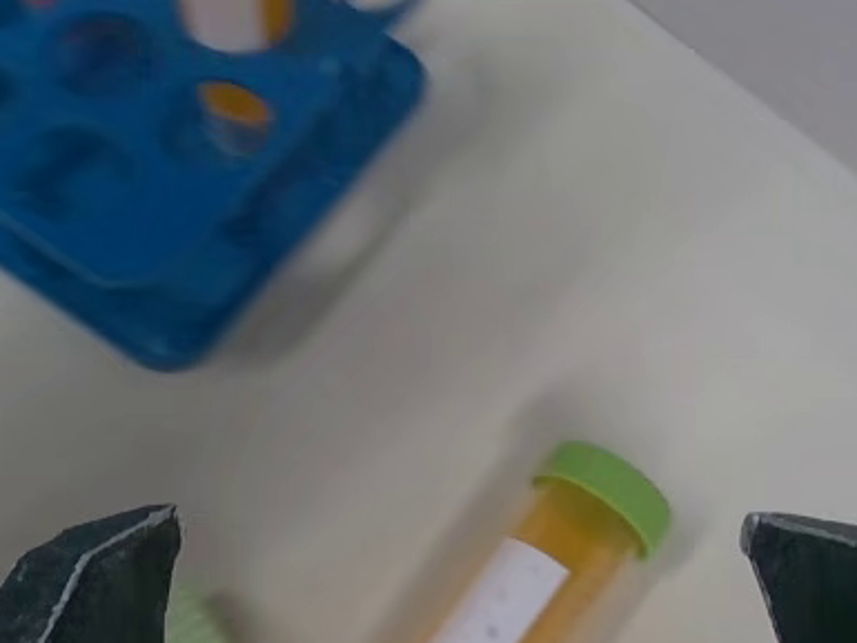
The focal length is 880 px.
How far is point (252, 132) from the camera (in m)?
0.216
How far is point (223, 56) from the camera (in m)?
0.217
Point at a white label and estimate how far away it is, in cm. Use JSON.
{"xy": [521, 579], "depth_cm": 20.7}
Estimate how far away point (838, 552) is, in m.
0.084
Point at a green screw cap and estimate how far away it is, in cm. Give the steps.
Pixel: (604, 475)
Edge pixels: (554, 453), (666, 530)
Span in pixels = √((666 - 554)² + (530 - 453)²) = 136 px
Actual span ≈ 3.3 cm
Depth = focal length · actual span / span in pixels = 880 · 3.3 / 136 = 21.4 cm
